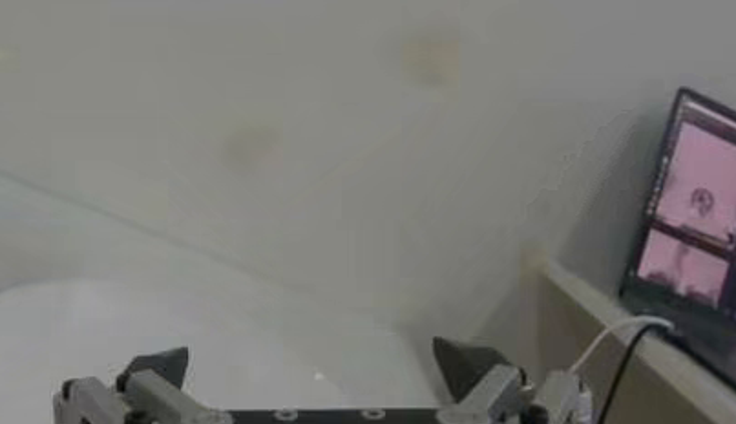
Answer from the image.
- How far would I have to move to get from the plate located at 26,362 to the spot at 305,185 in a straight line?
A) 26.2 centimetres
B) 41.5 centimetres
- B) 41.5 centimetres
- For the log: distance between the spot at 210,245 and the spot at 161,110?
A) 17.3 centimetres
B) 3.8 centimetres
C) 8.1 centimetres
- A) 17.3 centimetres
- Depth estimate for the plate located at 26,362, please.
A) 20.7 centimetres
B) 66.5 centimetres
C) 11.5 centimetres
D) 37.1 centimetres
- D) 37.1 centimetres
